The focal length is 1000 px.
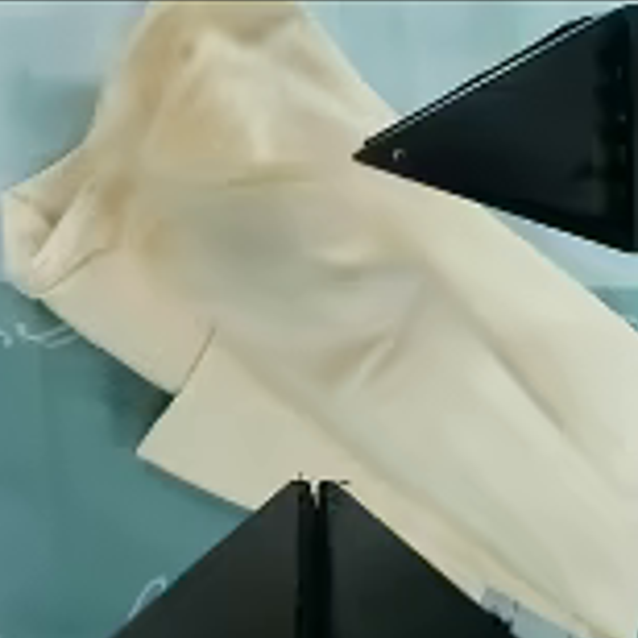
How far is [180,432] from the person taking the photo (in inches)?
14.63

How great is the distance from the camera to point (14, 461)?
0.34 m

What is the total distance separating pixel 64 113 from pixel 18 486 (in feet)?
0.45

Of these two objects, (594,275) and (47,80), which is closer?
(47,80)

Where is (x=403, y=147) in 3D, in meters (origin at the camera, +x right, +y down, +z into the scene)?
(0.024, -0.048, 0.278)

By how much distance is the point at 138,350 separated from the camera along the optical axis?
0.37m

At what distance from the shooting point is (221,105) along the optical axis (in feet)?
1.23

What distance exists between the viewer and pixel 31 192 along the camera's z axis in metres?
0.36

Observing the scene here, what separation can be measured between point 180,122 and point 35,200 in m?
0.06

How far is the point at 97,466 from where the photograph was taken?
355 mm

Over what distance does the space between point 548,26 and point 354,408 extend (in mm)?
258

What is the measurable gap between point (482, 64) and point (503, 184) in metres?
0.25

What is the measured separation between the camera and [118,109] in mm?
373

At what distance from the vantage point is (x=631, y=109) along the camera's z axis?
26.2cm

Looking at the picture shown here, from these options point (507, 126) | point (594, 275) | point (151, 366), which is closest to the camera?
point (507, 126)

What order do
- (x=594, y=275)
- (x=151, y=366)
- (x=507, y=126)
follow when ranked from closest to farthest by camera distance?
(x=507, y=126) < (x=151, y=366) < (x=594, y=275)

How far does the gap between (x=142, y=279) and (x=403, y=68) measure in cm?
17.7

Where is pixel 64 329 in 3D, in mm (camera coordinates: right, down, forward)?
(-91, 4, 356)

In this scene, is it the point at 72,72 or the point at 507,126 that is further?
the point at 72,72

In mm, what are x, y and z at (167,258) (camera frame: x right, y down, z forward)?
(-57, -23, 377)

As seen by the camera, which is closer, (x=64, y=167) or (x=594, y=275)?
(x=64, y=167)

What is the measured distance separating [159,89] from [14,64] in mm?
52

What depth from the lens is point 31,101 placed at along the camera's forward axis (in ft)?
1.19
